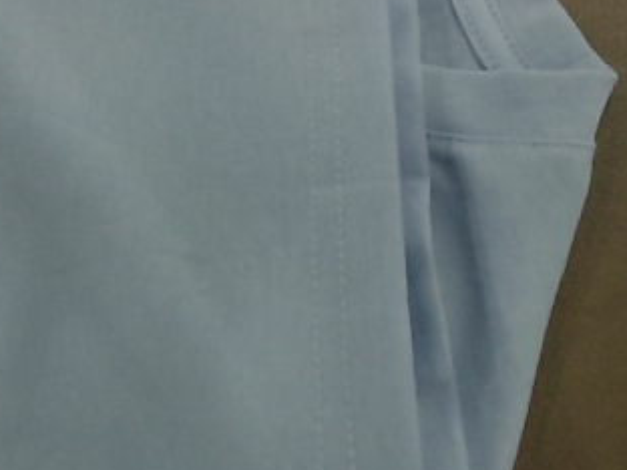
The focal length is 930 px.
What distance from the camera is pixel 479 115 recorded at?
21.4cm

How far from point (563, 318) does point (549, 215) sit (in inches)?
0.90

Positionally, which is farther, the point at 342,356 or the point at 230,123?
the point at 230,123

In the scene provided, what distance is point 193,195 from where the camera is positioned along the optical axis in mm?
218

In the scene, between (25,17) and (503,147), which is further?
(25,17)

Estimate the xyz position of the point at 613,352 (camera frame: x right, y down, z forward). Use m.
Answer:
(0.064, 0.025, 0.195)

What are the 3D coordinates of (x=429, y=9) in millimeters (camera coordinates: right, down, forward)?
(29, -56, 227)

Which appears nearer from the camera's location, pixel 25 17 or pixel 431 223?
pixel 431 223

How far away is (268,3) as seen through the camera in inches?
9.15

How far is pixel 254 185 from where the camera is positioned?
0.711ft

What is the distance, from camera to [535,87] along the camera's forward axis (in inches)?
8.43

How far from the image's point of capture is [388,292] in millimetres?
203

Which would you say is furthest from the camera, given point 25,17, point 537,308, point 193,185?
point 25,17

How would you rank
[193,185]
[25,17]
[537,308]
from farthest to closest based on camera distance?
[25,17], [193,185], [537,308]

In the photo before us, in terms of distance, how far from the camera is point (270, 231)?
0.697ft

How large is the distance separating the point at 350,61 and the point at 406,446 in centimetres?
9.2

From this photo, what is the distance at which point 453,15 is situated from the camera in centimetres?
22.5

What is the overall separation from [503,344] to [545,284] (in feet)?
0.05

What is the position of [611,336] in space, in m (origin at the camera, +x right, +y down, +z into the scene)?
(0.064, 0.022, 0.196)

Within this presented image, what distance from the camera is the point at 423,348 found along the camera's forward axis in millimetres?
199

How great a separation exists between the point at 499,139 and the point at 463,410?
0.06 metres

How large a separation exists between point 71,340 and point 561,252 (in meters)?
0.11

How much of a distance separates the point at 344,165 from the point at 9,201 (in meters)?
0.08
